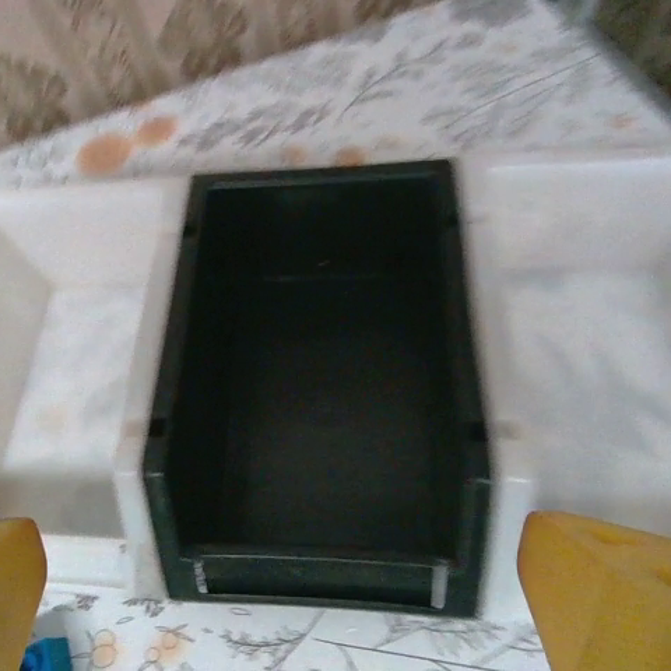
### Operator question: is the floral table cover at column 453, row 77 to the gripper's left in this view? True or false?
false

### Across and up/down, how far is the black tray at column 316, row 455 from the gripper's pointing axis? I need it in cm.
Move 2.0 cm to the right and 9.1 cm down.

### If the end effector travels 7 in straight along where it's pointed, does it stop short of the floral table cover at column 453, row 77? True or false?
true

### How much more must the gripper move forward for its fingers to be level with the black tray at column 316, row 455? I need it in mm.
Estimated 144 mm.

